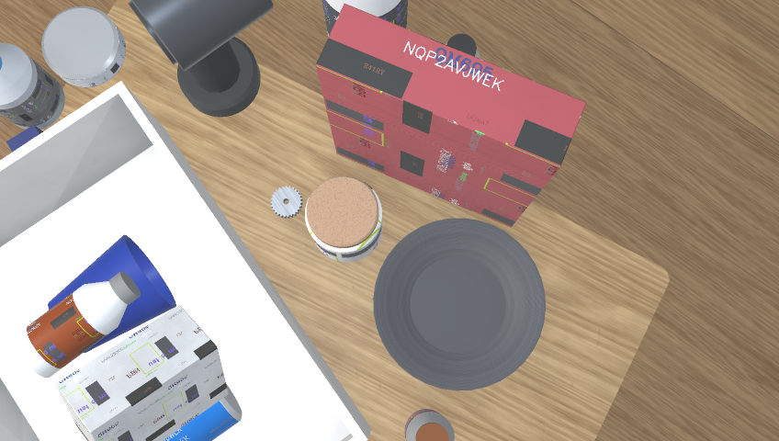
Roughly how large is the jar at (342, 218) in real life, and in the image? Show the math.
Actual size ≈ 7.5 cm
Endpoints: (305, 218), (381, 218)
Size in pixels = 381 - 305 = 76 px
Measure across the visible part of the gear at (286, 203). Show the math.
Actual size ≈ 3.2 cm
Endpoints: (283, 216), (290, 188)
Size in pixels = √((290 - 283)² + (216 - 188)²) = 29 px
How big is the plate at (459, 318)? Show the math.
Actual size ≈ 18.1 cm
Endpoints: (459, 218), (459, 390)
Size in pixels = 390 - 218 = 172 px
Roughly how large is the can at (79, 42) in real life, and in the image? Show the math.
Actual size ≈ 8.9 cm
Endpoints: (54, 17), (113, 76)
Size in pixels = √((113 - 54)² + (76 - 17)²) = 83 px
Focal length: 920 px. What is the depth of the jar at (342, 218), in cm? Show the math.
Depth = focal length × actual size / size in pixels = 920 × 7.5 / 76 = 90.8 cm
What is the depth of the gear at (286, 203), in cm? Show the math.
Depth = focal length × actual size / size in pixels = 920 × 3.2 / 29 = 101.5 cm
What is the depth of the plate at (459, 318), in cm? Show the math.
Depth = focal length × actual size / size in pixels = 920 × 18.1 / 172 = 96.8 cm
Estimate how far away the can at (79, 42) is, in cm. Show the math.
Depth = focal length × actual size / size in pixels = 920 × 8.9 / 83 = 98.7 cm
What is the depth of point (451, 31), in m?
1.045
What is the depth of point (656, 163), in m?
1.019
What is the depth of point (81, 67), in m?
1.001
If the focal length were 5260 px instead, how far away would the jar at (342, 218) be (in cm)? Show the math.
Depth = focal length × actual size / size in pixels = 5260 × 7.5 / 76 = 519.1 cm
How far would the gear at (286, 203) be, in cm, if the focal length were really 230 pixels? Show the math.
Depth = focal length × actual size / size in pixels = 230 × 3.2 / 29 = 25.4 cm
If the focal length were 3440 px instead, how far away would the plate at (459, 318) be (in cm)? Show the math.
Depth = focal length × actual size / size in pixels = 3440 × 18.1 / 172 = 362.0 cm
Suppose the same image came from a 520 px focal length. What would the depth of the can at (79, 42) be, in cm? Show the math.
Depth = focal length × actual size / size in pixels = 520 × 8.9 / 83 = 55.8 cm
